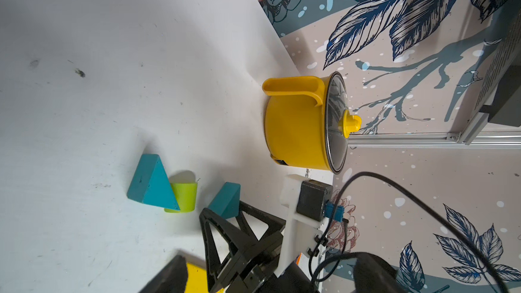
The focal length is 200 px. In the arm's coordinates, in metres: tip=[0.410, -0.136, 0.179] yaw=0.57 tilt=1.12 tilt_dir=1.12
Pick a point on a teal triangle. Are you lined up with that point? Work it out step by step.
Teal triangle: pixel (151, 191)
Spot straight below the gripper: (110, 213)
Offset right in the picture ≈ 0.018 m
Offset up in the picture ≈ 0.017 m
Picture right, in the arm's axes = (cos(yaw), sin(yaw)) = (cos(0.57), sin(0.57)) = (0.842, 0.540)
Picture up, in the arm's axes = (-sin(yaw), cos(yaw)) = (-0.540, 0.842)
Move = offset right · picture right + offset up · picture up = 0.018 · (0.842, 0.540) + 0.017 · (-0.540, 0.842) = (0.006, 0.024) m
Target = tip + move = (0.410, -0.136) + (0.006, 0.024) = (0.416, -0.112) m
Length of the move = √(0.006² + 0.024²) = 0.025 m
Lined up (within 0.02 m)? 0.025 ≥ 0.02, so no
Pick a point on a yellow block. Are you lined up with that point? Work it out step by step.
Yellow block: pixel (197, 284)
Spot straight below the gripper: (110, 213)
Offset right in the picture ≈ 0.082 m
Offset up in the picture ≈ -0.096 m
Picture right, in the arm's axes = (cos(yaw), sin(yaw)) = (cos(0.57), sin(0.57)) = (0.842, 0.540)
Picture up, in the arm's axes = (-sin(yaw), cos(yaw)) = (-0.540, 0.842)
Move = offset right · picture right + offset up · picture up = 0.082 · (0.842, 0.540) + (-0.096) · (-0.540, 0.842) = (0.121, -0.037) m
Target = tip + move = (0.410, -0.136) + (0.121, -0.037) = (0.531, -0.173) m
Length of the move = √(0.121² + (-0.037)²) = 0.127 m
Lined up (within 0.02 m)? 0.127 ≥ 0.02, so no
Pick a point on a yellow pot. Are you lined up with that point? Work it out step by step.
Yellow pot: pixel (307, 107)
Spot straight below the gripper: (110, 213)
Offset right in the picture ≈ 0.222 m
Offset up in the picture ≈ 0.117 m
Picture right, in the arm's axes = (cos(yaw), sin(yaw)) = (cos(0.57), sin(0.57)) = (0.842, 0.540)
Picture up, in the arm's axes = (-sin(yaw), cos(yaw)) = (-0.540, 0.842)
Move = offset right · picture right + offset up · picture up = 0.222 · (0.842, 0.540) + 0.117 · (-0.540, 0.842) = (0.124, 0.218) m
Target = tip + move = (0.410, -0.136) + (0.124, 0.218) = (0.534, 0.082) m
Length of the move = √(0.124² + 0.218²) = 0.251 m
Lined up (within 0.02 m)? 0.251 ≥ 0.02, so no
